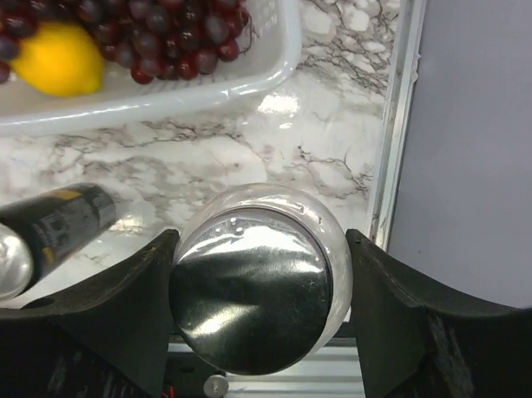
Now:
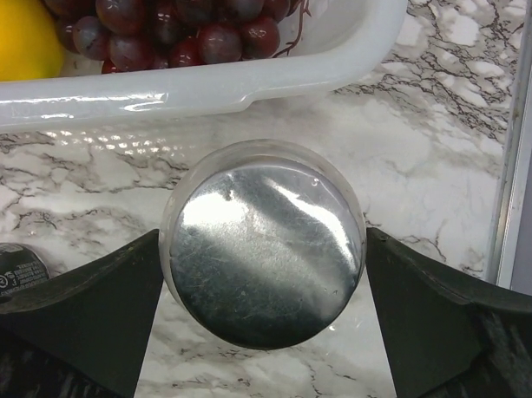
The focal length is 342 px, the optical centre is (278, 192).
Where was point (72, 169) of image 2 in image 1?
[113, 133]
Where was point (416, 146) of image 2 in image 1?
[330, 102]
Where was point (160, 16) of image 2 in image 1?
[168, 43]
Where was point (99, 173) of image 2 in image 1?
[131, 134]
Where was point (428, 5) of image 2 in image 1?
[335, 4]
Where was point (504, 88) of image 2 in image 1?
[386, 59]
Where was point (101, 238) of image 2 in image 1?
[139, 175]
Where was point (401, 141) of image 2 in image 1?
[321, 99]
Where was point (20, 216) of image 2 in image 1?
[85, 166]
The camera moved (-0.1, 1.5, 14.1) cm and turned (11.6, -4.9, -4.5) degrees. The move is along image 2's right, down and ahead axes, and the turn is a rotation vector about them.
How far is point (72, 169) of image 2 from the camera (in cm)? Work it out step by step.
Same point in image 1: (113, 133)
Lens distortion: small
With the camera's turn undone = (113, 133) rotated by (-11.6, 4.9, 4.5) degrees = (152, 193)
Disparity in x = 152 - 72 = 80 px
Pixels from centre = 152 - 278 = -126 px
Depth = (focal length * move right - pixels from centre * move ahead) / disparity = (342 * (-0.1) - (-126) * 14.1) / 80 = (-34.2 - (-1776.6)) / 80 = 1742.4 / 80 = 21.8 cm
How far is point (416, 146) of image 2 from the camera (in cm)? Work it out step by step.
Same point in image 1: (330, 102)
Lens distortion: small
With the camera's turn undone = (330, 102) rotated by (-11.6, 4.9, 4.5) degrees = (363, 178)
Disparity in x = 363 - 416 = -53 px
Pixels from centre = 363 - 278 = 85 px
Depth = (focal length * move right - pixels from centre * move ahead) / disparity = (342 * (-0.1) - 85 * 14.1) / (-53) = (-34.2 - 1198.5) / (-53) = -1232.7 / (-53) = 23.3 cm
